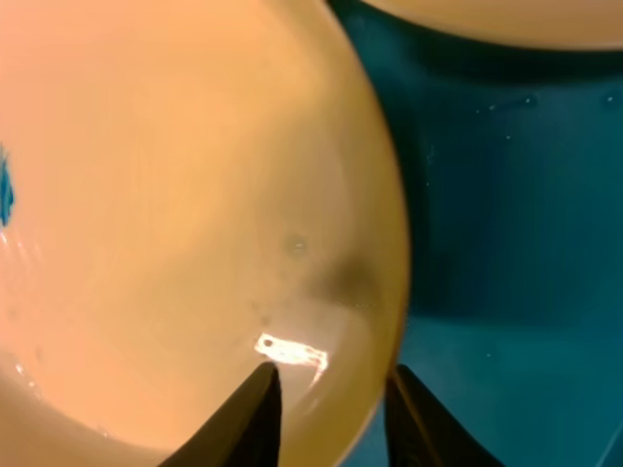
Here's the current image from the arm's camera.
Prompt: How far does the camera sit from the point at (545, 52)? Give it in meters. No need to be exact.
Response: 0.09 meters

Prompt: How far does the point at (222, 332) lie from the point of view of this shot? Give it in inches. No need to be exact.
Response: 5 inches

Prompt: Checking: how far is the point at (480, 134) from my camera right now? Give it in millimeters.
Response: 99 millimeters

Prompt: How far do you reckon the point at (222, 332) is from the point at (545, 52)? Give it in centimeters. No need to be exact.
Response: 11 centimeters

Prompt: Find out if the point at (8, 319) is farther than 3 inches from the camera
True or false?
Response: true

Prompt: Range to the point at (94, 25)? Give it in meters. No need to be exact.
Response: 0.11 meters

